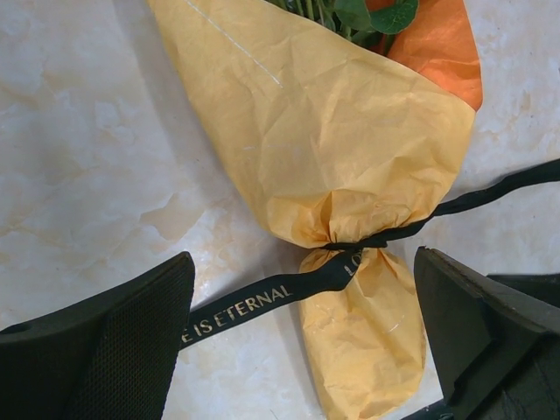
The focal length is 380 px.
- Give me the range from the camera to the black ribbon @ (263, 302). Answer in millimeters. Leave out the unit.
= 276
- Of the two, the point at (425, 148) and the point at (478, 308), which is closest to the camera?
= point at (478, 308)
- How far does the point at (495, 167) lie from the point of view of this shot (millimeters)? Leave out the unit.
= 355
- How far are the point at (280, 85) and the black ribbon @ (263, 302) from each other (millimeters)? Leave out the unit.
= 152
